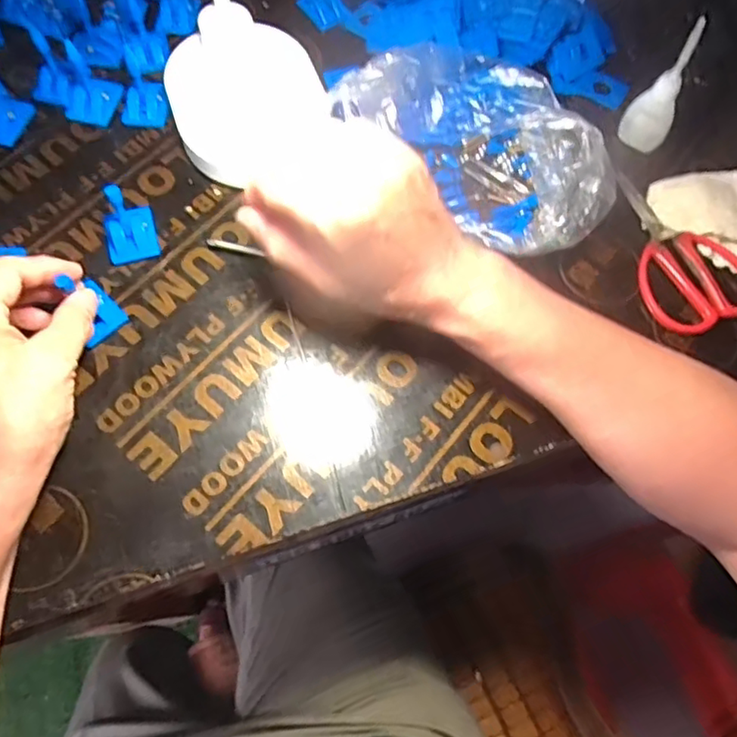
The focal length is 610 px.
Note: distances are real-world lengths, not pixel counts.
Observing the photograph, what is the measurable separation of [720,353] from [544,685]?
1.342 feet

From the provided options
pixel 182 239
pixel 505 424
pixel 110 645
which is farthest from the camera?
pixel 110 645

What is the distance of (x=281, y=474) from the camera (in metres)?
0.394

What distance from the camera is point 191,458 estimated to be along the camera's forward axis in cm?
39.6

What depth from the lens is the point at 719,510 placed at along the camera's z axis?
0.344 metres

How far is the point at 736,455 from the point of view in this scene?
1.126 ft

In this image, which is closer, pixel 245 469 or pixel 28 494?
pixel 28 494

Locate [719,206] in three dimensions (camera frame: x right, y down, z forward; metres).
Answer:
(0.271, -0.125, 0.469)

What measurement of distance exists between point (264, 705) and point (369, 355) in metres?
0.355

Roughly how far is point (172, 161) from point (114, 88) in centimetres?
8.9

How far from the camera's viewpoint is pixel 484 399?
0.419m

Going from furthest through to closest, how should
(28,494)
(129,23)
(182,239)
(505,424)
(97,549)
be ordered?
(129,23), (182,239), (505,424), (97,549), (28,494)

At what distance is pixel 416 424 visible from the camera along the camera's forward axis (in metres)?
0.411

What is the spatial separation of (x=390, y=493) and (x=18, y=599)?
0.228 metres

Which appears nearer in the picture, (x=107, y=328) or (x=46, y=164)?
(x=107, y=328)

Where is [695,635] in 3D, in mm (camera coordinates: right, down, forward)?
(361, 294, 670)

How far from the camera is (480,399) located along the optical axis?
42.0cm

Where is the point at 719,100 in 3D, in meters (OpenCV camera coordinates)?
(0.323, -0.247, 0.560)

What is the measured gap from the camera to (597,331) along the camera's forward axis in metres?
0.372

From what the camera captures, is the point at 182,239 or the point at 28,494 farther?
the point at 182,239

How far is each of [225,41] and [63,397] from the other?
31.1 cm

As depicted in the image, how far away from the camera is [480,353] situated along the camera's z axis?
15.03 inches

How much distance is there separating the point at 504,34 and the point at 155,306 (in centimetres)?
38.5
